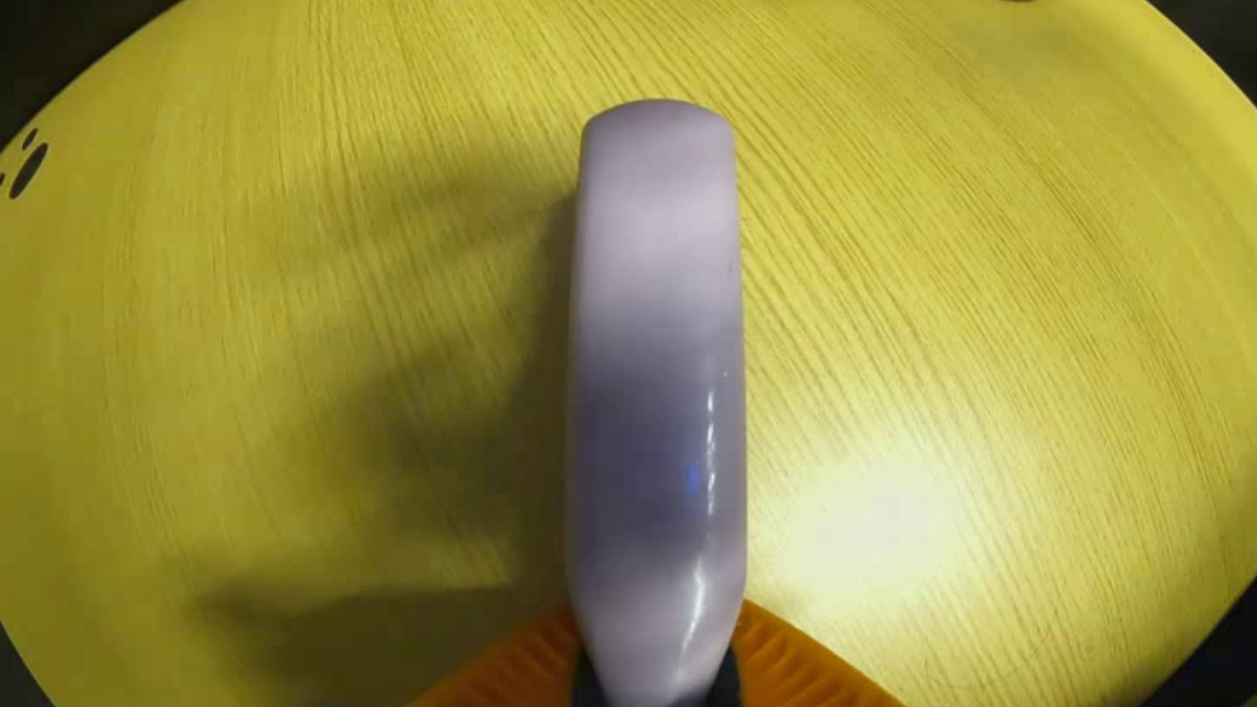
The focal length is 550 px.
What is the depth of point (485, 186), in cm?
16.2
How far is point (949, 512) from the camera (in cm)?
14.2
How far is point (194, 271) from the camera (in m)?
0.150
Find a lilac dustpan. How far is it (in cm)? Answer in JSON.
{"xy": [655, 382], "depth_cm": 10.6}
